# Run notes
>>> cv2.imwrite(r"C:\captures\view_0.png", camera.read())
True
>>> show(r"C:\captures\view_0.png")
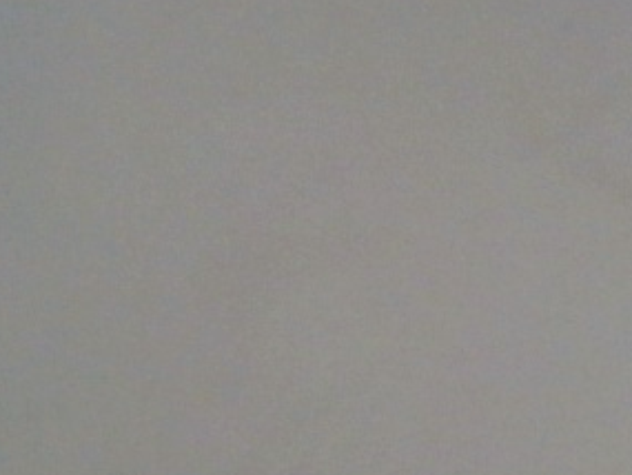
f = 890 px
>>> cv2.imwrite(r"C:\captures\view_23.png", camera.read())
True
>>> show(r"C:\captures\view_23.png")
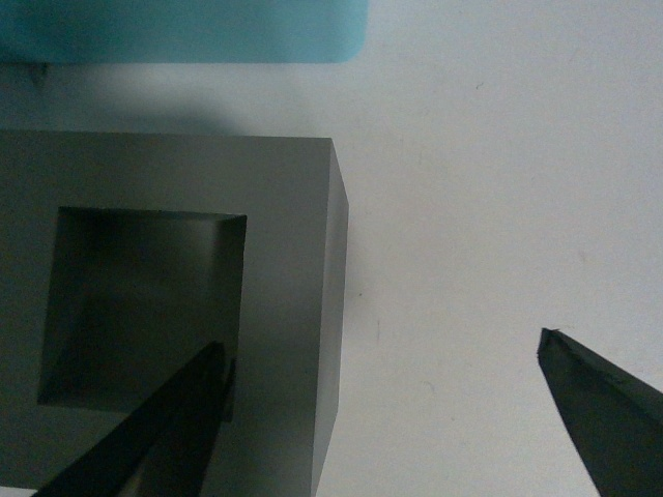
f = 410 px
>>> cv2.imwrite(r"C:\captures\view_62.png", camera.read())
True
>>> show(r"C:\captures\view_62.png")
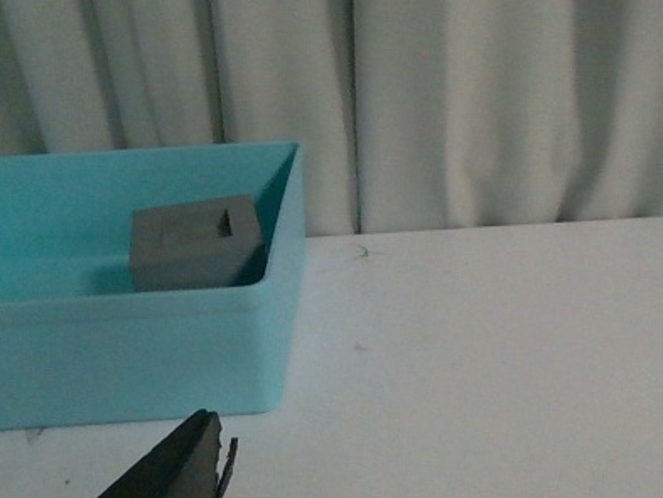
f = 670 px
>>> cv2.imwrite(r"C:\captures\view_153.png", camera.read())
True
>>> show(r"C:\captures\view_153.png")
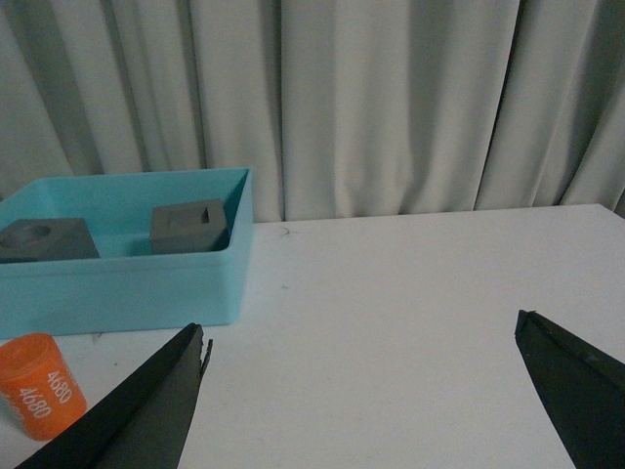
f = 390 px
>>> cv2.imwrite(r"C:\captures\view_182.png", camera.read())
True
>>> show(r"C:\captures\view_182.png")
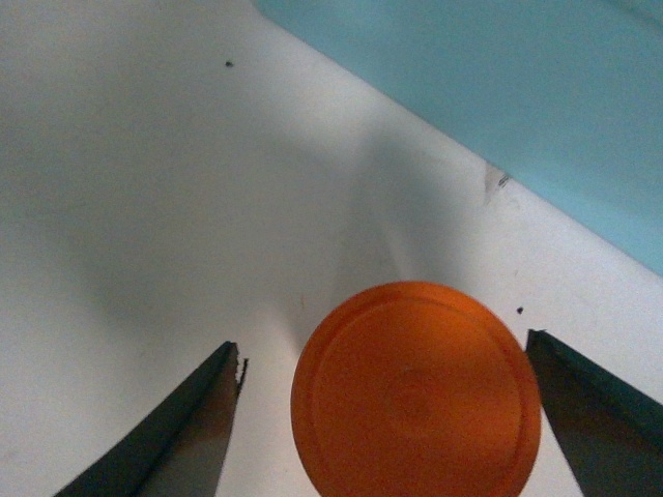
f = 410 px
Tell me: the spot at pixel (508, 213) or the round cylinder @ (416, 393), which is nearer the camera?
Closer: the round cylinder @ (416, 393)

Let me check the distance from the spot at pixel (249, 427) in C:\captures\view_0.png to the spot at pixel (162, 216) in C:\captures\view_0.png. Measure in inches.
I get 4.6 inches.

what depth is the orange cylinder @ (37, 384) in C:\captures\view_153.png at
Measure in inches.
Around 11.7 inches.

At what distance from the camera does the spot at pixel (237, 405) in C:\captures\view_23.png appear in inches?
Maybe 3.9 inches.

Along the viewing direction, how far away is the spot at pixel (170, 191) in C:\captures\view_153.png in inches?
23.0 inches or so.

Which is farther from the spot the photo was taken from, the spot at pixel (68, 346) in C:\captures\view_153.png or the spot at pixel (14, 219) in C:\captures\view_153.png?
The spot at pixel (14, 219) in C:\captures\view_153.png, I'd say.

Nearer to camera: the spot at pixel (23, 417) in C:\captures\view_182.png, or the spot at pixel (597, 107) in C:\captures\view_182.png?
The spot at pixel (597, 107) in C:\captures\view_182.png is closer to the camera.

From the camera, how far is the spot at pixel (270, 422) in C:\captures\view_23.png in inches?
3.9 inches, roughly.

